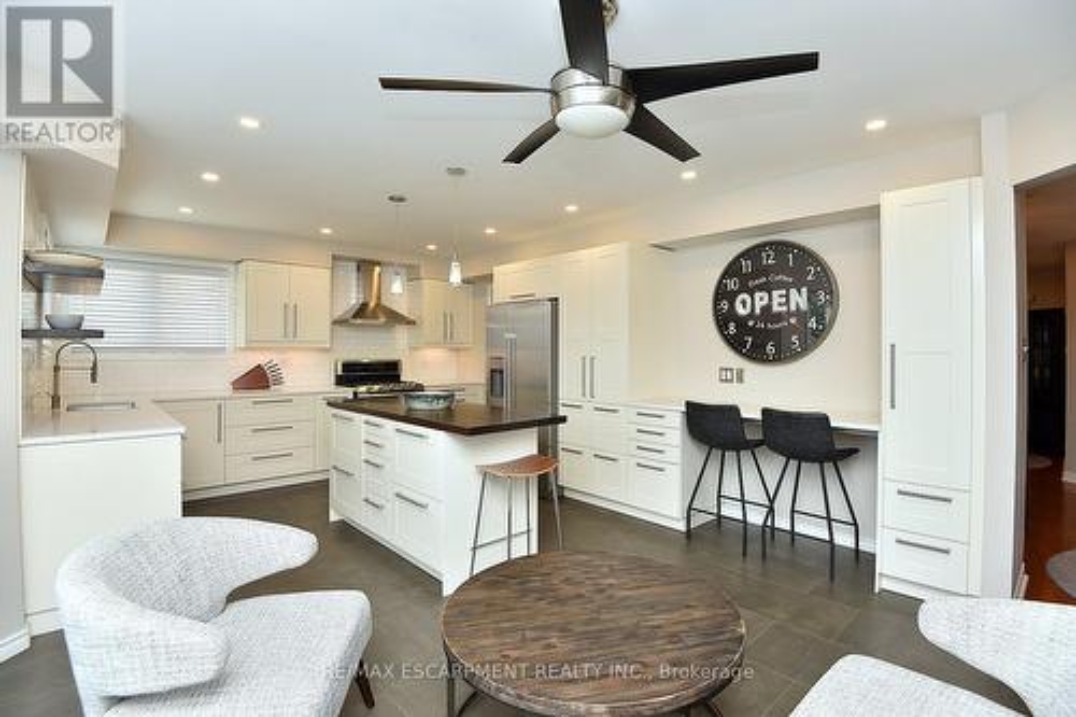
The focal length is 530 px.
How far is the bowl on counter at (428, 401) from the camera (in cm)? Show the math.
Opposite edges: (403, 400), (455, 400)
Physical size ≈ 33.5 cm
Apparent size = 455 − 403 = 52 px
Distance from the camera = focal length × physical size ÷ apparent size = 530 × 33.5 ÷ 52 = 341.4 cm
